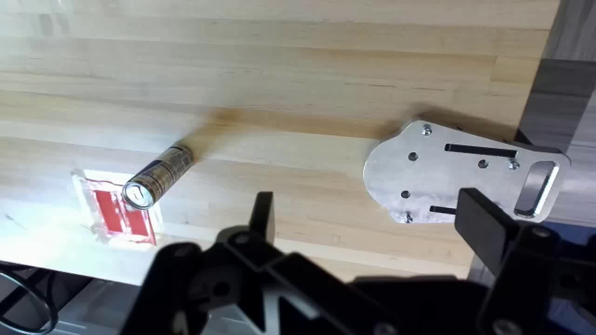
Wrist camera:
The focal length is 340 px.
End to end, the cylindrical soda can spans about 13.8cm.
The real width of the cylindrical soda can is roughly 5.1cm.
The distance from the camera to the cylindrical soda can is 52.4cm.
